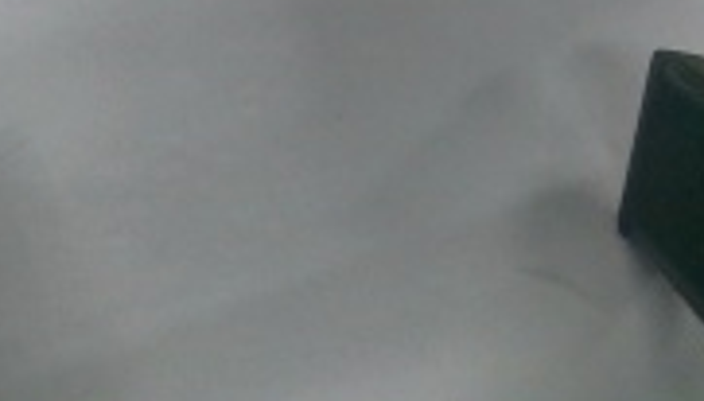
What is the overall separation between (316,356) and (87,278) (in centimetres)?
2.8

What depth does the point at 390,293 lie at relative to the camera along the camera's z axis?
103mm

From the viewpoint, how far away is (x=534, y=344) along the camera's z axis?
0.10 metres

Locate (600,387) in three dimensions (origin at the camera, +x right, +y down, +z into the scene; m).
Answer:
(0.028, 0.021, 0.103)

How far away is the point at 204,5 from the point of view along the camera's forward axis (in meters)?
0.11

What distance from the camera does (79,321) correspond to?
0.10 meters

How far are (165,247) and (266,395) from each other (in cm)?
2.1

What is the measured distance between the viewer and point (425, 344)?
10.2cm

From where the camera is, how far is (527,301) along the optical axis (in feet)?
0.34

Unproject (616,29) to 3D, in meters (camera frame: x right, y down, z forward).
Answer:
(0.035, -0.023, 0.119)

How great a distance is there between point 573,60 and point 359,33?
2.9 centimetres

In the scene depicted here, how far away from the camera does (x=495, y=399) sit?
0.10 m

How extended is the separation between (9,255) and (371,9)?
57 mm

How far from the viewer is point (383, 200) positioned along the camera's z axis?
0.11m

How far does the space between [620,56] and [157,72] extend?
0.06 m

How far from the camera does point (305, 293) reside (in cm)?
10.1

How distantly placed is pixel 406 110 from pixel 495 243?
0.02 m

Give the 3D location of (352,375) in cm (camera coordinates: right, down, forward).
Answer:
(0.0, 2.0, 9.9)
